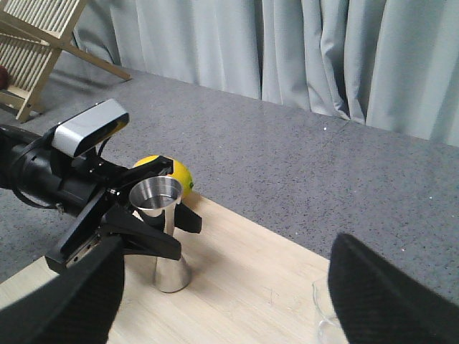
Suppose two copies of the jigger at (155, 196) slid sideways at the same speed in opposite directions. Which way, left or right, is the one that exits the photo first going? Answer in JSON. Answer: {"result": "left"}
Hooking the jigger at (155, 196) and towing it rightward across the picture would take it which way, away from the centre or toward the centre? Answer in JSON. Answer: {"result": "toward the centre"}
